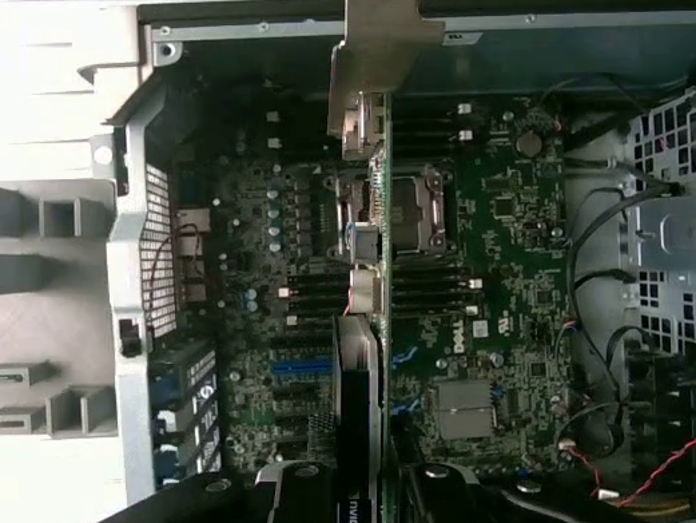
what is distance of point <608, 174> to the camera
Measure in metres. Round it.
0.44
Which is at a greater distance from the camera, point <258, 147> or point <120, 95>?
point <258, 147>
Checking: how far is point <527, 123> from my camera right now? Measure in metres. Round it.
0.43
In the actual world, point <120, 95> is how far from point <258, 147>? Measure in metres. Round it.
0.15
